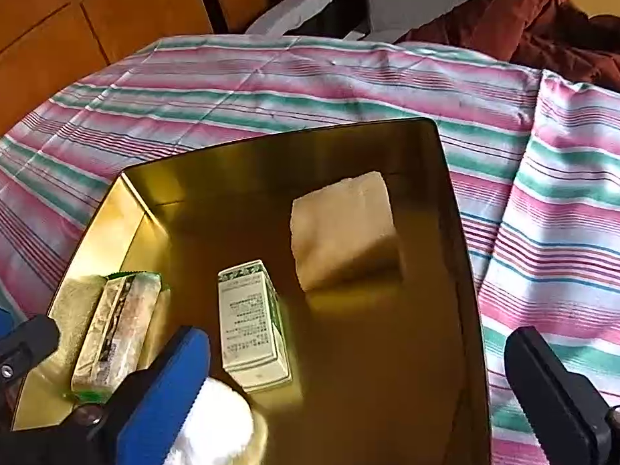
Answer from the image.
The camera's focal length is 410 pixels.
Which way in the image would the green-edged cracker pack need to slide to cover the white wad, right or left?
Right.
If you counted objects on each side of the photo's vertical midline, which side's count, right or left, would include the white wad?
Left.
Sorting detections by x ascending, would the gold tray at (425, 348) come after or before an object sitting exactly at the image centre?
After.
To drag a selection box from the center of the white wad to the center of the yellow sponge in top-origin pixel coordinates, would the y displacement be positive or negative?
Negative.
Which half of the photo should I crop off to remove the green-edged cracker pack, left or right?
Left.
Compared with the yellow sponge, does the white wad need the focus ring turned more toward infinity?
No.
